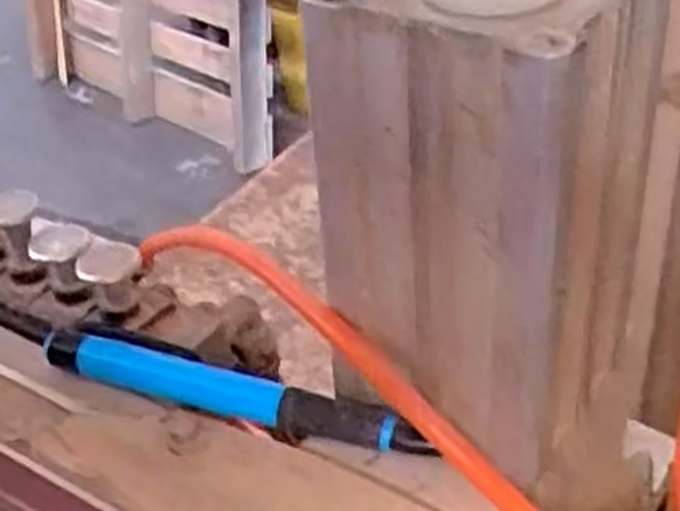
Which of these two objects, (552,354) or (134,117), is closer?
(552,354)

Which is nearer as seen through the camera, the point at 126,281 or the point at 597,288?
the point at 597,288

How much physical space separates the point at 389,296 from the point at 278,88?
225.4cm

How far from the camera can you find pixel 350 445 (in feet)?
0.908

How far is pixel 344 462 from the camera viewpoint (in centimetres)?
27.3

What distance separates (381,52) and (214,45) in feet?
7.001

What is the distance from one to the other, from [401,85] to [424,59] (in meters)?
0.010

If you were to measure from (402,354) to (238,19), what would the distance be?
6.731ft

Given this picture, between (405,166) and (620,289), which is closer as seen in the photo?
(405,166)

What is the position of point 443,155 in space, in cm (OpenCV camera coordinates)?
(2.3, -2.2, 22.7)

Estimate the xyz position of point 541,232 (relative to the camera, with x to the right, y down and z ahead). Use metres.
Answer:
(0.046, -0.005, 0.233)

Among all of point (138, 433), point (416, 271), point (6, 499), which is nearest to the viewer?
point (416, 271)

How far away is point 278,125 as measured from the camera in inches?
98.70

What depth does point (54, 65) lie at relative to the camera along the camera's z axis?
2448 millimetres

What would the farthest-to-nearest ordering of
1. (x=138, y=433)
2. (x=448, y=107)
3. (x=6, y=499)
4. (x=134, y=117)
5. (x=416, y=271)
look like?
(x=134, y=117)
(x=6, y=499)
(x=138, y=433)
(x=416, y=271)
(x=448, y=107)

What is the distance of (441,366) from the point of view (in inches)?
10.34

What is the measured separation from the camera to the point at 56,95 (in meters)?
2.530

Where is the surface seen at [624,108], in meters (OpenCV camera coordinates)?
(0.069, -0.036, 0.247)

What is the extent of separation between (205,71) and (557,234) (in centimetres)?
221.5

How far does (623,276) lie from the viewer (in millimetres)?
281

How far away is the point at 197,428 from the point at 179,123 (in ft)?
7.483

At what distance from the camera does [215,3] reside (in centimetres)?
225.1

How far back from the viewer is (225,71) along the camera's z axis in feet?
7.690
